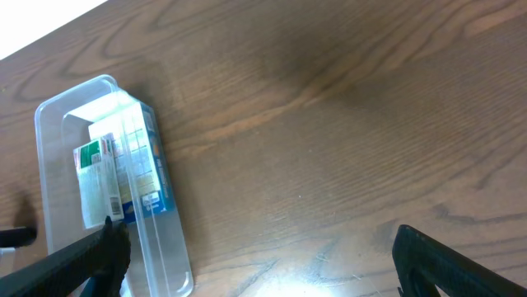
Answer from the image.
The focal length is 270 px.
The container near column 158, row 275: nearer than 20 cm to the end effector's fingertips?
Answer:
No
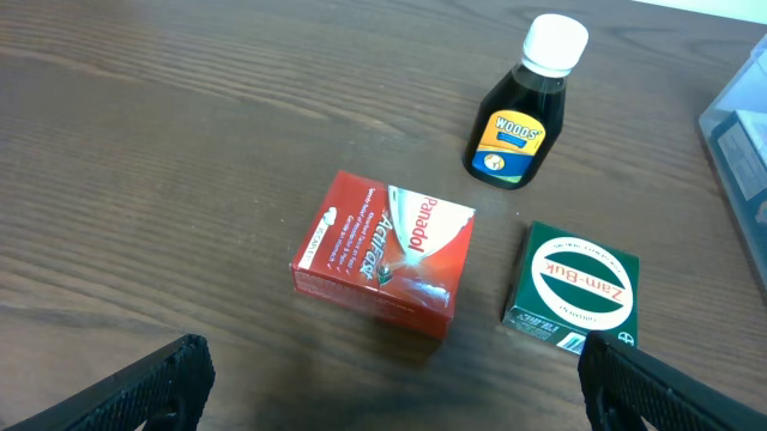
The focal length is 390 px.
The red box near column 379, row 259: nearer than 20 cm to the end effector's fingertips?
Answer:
Yes
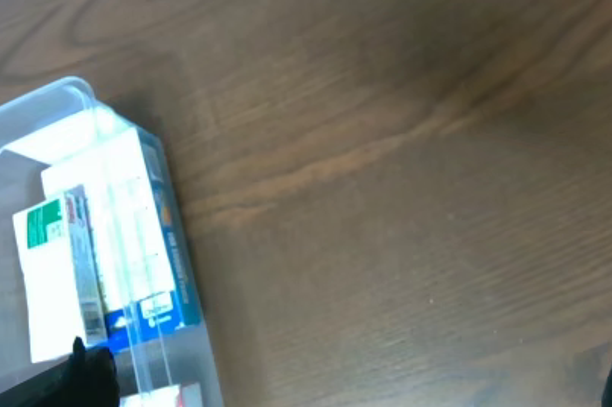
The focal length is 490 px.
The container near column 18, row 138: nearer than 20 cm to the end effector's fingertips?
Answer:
No
